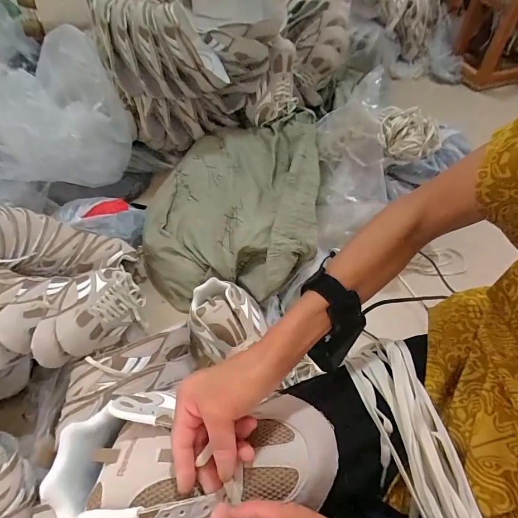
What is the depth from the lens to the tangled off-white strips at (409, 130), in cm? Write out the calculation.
Edge pixels: (380, 134), (440, 134)
True span across the line of sight: about 15.8 cm
Span in the image = 440 - 380 = 60 px
Focal length: about 330 px
Distance from the camera = focal length * true span / span in the image = 330 * 15.8 / 60 = 86.9 cm
